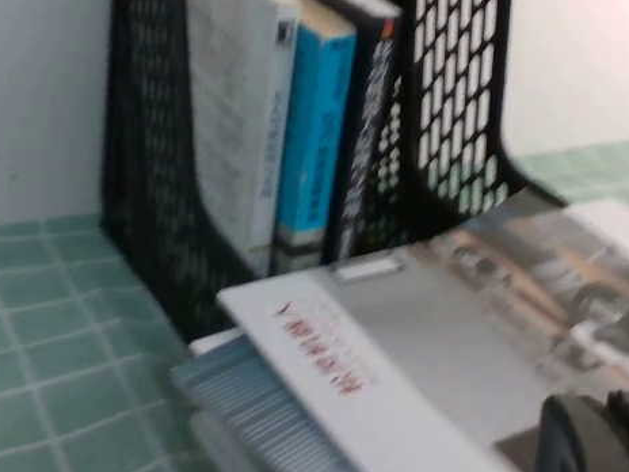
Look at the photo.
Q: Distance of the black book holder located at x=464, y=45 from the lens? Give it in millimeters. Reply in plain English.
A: 596 mm.
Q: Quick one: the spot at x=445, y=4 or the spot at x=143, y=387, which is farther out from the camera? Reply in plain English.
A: Farther: the spot at x=445, y=4
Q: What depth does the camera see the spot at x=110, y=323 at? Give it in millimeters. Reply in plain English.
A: Looks like 534 mm.
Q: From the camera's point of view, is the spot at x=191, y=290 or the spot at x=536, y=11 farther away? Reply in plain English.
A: I think the spot at x=536, y=11.
